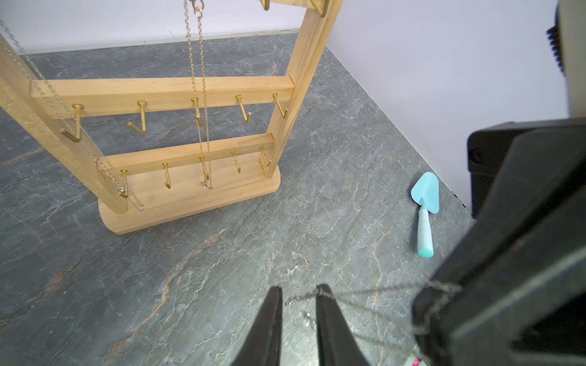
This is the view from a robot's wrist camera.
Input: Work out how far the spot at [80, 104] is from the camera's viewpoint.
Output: 153mm.
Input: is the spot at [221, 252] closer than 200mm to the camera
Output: No.
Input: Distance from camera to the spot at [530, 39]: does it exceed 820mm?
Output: No.
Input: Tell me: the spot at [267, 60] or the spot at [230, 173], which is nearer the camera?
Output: The spot at [230, 173].
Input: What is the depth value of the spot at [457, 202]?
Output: 509mm.
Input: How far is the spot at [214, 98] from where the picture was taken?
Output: 196mm.
